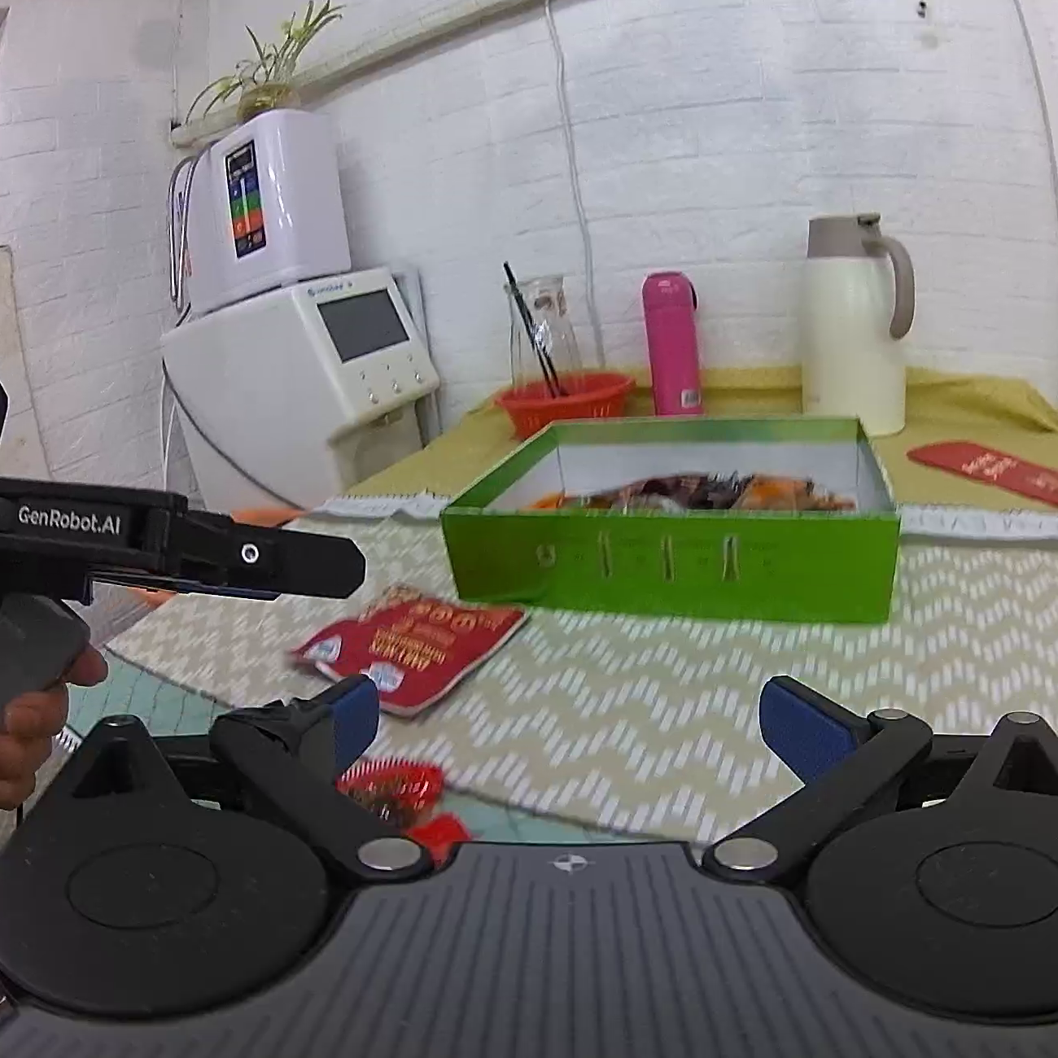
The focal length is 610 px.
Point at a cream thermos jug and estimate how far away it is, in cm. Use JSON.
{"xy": [856, 313], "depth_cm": 59.8}
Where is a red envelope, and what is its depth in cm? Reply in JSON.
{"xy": [974, 461], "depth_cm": 52.3}
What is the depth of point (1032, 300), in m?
0.585
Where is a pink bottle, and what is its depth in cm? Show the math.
Pixel: (666, 291)
Edges: (647, 345), (696, 342)
Size in the image = √((696 - 647)² + (345 - 342)²) = 49 px
Real size ≈ 6.2 cm
Depth = focal length · real size / size in the image = 610 · 6.2 / 49 = 77.2 cm
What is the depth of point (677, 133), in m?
0.684
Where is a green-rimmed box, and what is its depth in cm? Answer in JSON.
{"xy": [698, 563], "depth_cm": 33.8}
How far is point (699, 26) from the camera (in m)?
0.598
